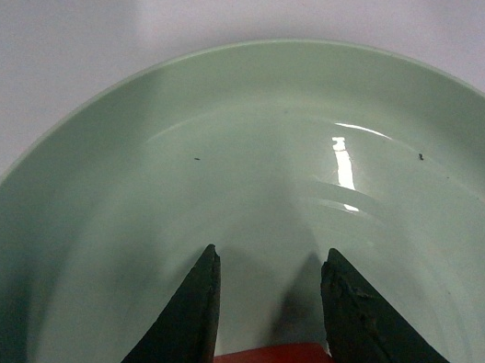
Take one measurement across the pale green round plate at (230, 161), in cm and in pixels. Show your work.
Real size: about 8.4 cm
Endpoints: (230, 46), (230, 351)
Size in pixels = 351 - 46 = 305 px
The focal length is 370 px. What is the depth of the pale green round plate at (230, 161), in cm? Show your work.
Distance from the camera = focal length * real size / size in pixels = 370 * 8.4 / 305 = 10.2 cm
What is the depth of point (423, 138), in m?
0.112
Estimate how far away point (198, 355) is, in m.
0.074
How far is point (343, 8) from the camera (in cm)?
12.2
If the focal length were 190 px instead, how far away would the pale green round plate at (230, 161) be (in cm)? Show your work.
Distance from the camera = focal length * real size / size in pixels = 190 * 8.4 / 305 = 5.2 cm
